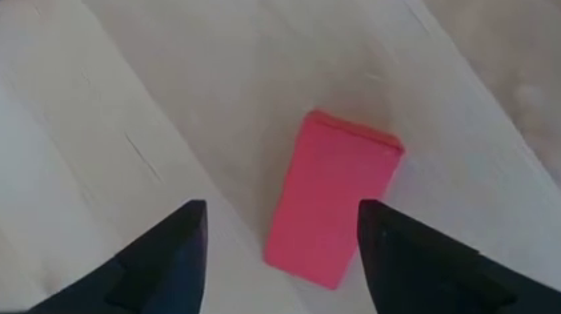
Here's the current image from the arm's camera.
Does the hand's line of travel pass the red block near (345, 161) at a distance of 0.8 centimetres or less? no
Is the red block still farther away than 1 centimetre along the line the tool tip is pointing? yes
